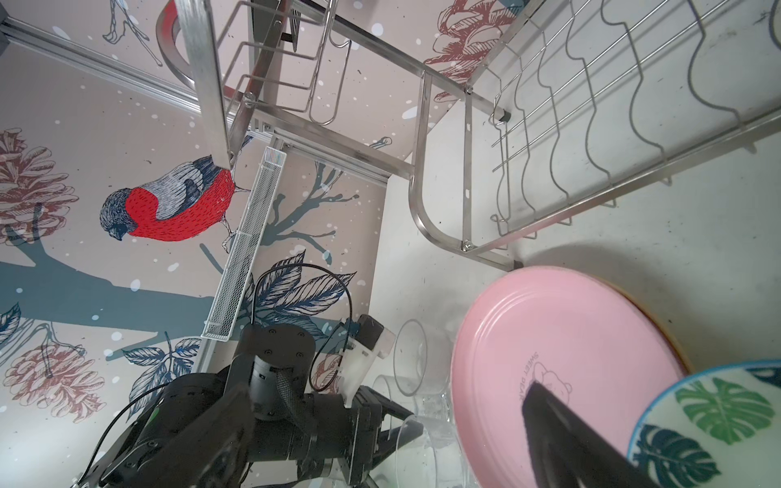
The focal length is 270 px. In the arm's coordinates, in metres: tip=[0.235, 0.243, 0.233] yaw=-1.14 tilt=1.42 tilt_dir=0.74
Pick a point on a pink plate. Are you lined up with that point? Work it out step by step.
Pink plate: pixel (551, 327)
Where the gripper would land if lowered vertically: (704, 445)
Error right in the image ~ -0.046 m
Error up in the image ~ 0.088 m
Image right, in the arm's axes = (cos(yaw), sin(yaw)) = (cos(-1.14), sin(-1.14)) = (0.418, -0.909)
Image up, in the arm's axes = (-sin(yaw), cos(yaw)) = (0.909, 0.418)
Move = error right * image right + error up * image up = -0.046 * (0.418, -0.909) + 0.088 * (0.909, 0.418) = (0.061, 0.079) m
Target = tip + move = (0.235, 0.243) + (0.061, 0.079) = (0.296, 0.322) m
Length of the move = sqrt(0.061**2 + 0.079**2) = 0.100 m
Lined up (within 0.02 m)? 0.100 >= 0.02, so no
